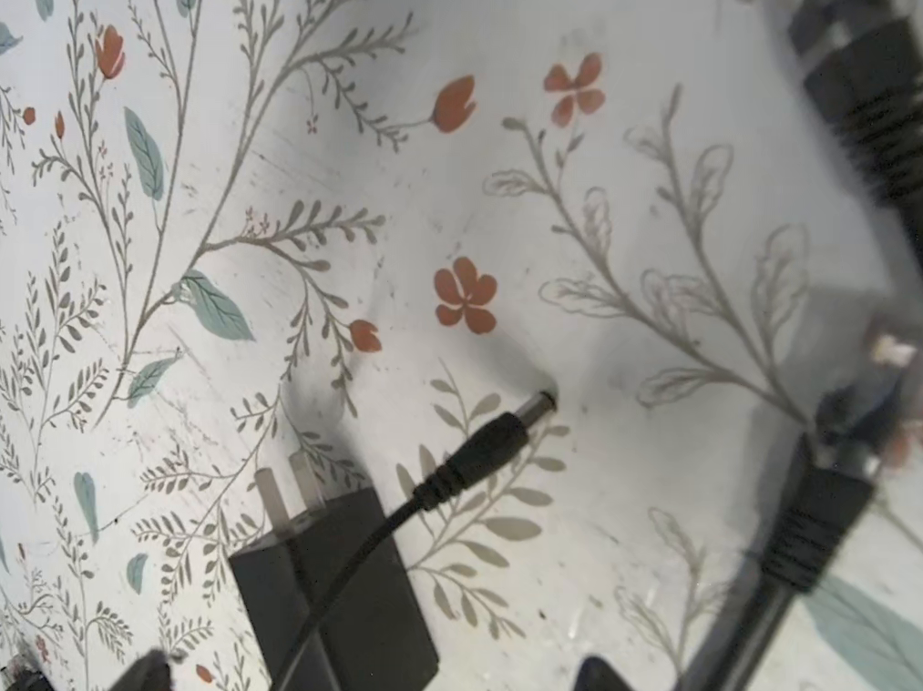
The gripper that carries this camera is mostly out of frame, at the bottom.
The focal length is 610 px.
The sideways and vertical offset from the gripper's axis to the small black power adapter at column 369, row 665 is 1 mm right and 42 mm down.
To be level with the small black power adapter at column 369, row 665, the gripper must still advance 35 mm.
